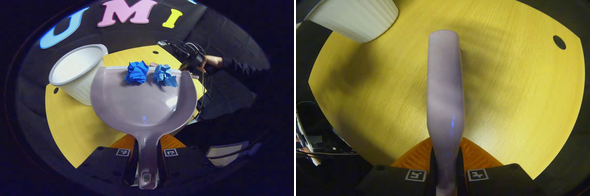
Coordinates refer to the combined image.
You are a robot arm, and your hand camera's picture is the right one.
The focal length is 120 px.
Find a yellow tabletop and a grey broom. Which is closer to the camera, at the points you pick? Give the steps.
Yellow tabletop: at (510, 84), depth ~ 16.9 cm
Grey broom: at (445, 96), depth ~ 9.1 cm
Compare the depths: 9.1 < 16.9
Closer to the camera: grey broom
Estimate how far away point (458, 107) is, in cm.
9.1
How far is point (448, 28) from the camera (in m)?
0.184
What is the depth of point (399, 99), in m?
0.190
